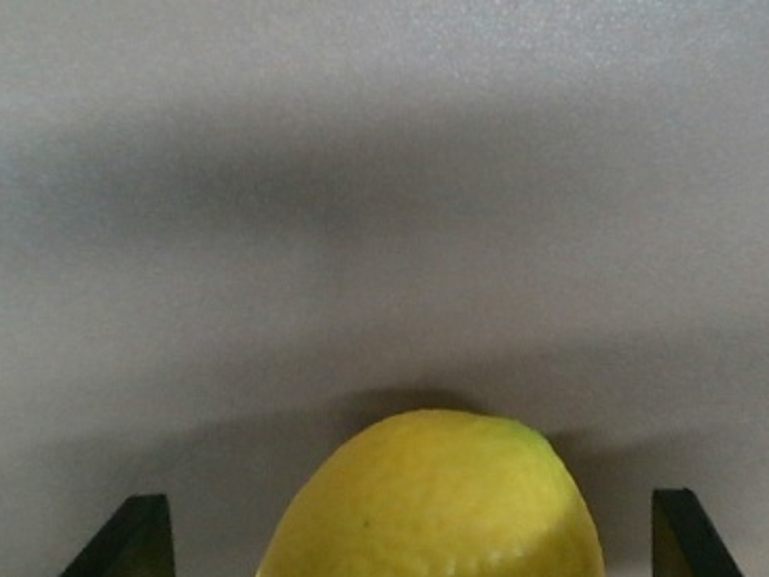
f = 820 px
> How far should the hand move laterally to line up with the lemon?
0.5 centimeters right
